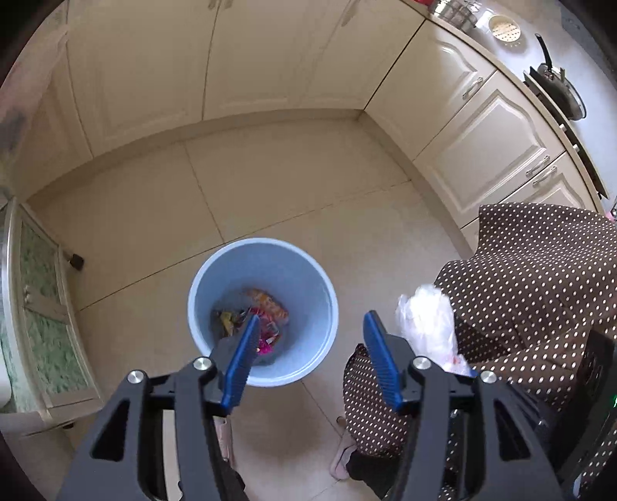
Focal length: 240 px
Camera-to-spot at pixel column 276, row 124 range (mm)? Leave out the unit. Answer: 926
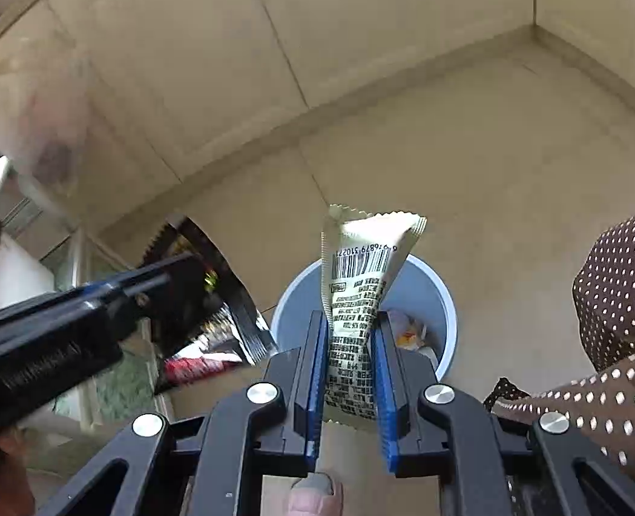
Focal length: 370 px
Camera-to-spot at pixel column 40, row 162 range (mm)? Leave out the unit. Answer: 645
